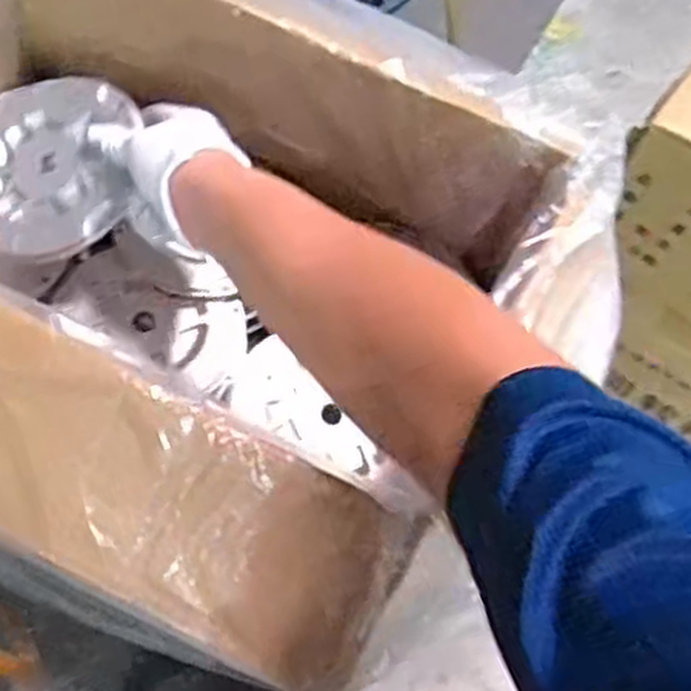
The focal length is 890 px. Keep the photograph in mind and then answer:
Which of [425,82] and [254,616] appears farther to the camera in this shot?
[425,82]

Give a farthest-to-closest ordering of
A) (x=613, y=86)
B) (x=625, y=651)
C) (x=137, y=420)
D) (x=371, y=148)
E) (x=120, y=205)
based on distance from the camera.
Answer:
(x=613, y=86)
(x=371, y=148)
(x=120, y=205)
(x=137, y=420)
(x=625, y=651)

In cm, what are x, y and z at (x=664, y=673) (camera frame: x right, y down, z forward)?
(8.1, 8.5, 24.7)

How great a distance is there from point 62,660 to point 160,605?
172 millimetres

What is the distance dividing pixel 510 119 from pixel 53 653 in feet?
1.51

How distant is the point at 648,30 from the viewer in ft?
6.42

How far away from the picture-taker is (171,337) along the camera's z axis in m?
0.62

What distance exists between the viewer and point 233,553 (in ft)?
1.53

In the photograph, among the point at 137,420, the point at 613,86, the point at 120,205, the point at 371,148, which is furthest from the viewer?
the point at 613,86

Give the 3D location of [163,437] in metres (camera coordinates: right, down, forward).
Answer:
(-0.095, 0.048, 0.457)

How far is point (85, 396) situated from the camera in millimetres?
459

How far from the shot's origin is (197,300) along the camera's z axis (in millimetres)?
632

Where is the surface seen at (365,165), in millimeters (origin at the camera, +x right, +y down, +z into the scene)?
(13, -130, 643)

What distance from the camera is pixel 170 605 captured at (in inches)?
18.77

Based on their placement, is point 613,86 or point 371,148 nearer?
point 371,148

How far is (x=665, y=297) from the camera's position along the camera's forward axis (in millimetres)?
1010

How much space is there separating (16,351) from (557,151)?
0.34m

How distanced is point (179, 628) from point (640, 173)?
676mm

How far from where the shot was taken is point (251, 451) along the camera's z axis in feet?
1.48

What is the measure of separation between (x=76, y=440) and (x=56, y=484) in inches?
1.10

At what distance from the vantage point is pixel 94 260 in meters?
0.63

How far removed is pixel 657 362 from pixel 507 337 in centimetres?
75.6

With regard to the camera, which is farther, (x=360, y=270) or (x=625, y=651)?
(x=360, y=270)
